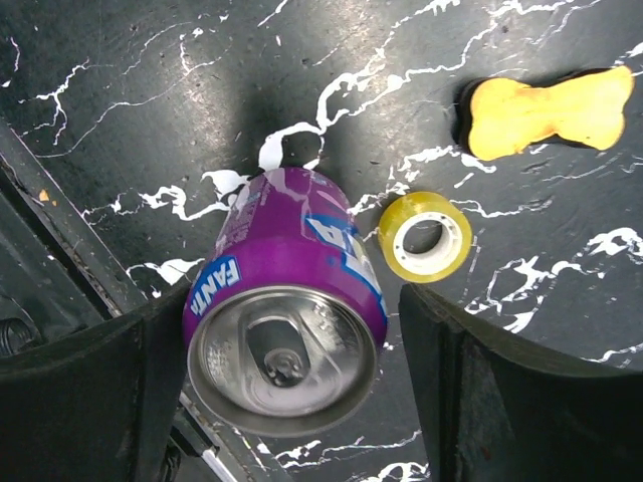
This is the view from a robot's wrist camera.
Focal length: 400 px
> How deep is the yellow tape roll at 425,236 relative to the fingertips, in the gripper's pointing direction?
It's 6.1 centimeters.
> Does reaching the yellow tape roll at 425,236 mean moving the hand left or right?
Right for the yellow tape roll at 425,236.
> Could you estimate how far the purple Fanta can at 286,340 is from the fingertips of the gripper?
approx 4.3 centimeters
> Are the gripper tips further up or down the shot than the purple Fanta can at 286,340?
In the shot, the gripper tips appear further up.
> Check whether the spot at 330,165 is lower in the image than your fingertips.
No.
